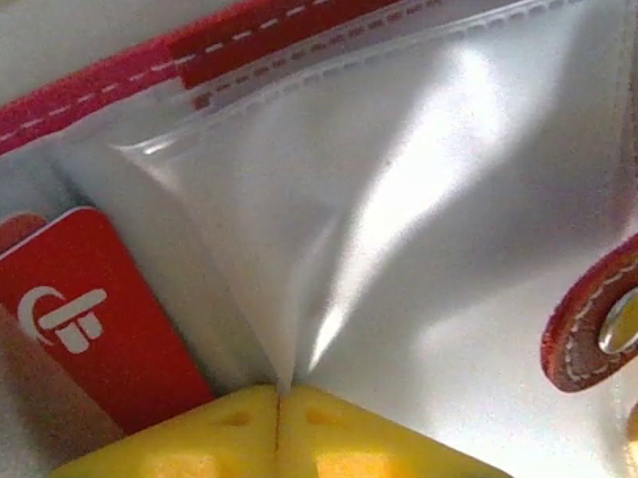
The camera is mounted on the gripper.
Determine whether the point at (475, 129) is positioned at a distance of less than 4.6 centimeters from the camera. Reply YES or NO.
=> NO
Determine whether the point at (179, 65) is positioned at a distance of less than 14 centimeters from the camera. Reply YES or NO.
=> YES
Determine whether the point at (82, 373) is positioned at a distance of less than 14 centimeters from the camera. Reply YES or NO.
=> YES
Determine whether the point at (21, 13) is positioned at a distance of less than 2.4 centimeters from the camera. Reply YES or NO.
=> NO
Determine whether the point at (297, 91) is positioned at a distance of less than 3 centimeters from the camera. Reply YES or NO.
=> NO
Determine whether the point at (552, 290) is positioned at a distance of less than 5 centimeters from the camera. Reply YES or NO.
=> NO
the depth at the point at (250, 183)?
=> 7.5 centimeters
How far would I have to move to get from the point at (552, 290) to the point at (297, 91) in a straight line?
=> 5.6 centimeters
